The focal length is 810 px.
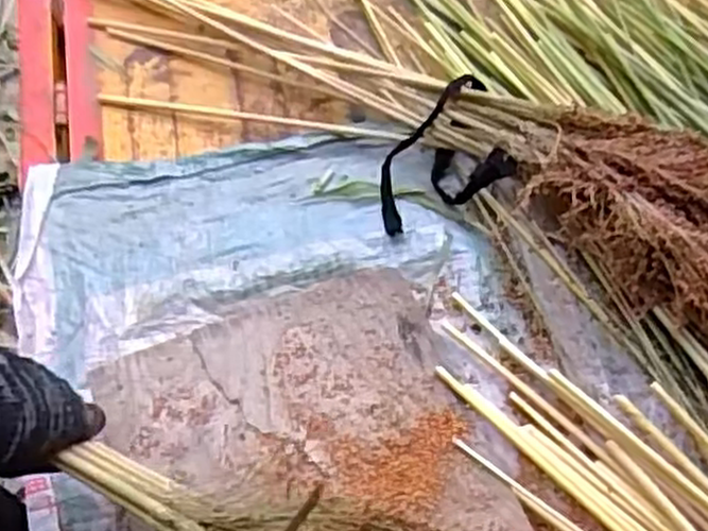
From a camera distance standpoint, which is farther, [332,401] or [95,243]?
[95,243]

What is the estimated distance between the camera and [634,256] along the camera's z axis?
0.728 m

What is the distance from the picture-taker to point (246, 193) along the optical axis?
89.0cm

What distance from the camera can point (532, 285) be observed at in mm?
803

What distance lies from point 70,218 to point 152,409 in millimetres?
272

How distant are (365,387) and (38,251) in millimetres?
389

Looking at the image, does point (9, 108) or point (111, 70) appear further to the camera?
point (9, 108)

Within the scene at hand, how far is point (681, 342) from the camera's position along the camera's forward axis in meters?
0.729

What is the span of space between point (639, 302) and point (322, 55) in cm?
45.0

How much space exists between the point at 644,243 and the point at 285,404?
0.351 m

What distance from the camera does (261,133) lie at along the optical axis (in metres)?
0.919

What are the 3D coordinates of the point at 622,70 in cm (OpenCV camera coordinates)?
(29.5, -21.2, 88.3)

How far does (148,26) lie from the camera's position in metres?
1.021

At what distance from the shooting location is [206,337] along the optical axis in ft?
2.475

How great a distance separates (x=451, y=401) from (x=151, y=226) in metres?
0.377

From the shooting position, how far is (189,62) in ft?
3.264

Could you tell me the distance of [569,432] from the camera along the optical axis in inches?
28.34

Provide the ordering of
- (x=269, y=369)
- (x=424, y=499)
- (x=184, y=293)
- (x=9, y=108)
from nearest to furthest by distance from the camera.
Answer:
1. (x=424, y=499)
2. (x=269, y=369)
3. (x=184, y=293)
4. (x=9, y=108)

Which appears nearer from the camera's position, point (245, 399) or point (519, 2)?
point (245, 399)

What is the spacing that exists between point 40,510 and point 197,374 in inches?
7.13

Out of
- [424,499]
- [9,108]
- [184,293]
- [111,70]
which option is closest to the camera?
[424,499]

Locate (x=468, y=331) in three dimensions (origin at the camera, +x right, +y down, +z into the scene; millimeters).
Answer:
(113, 66, 785)

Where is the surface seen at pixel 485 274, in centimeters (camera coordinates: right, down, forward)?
(13.4, 1.0, 81.2)
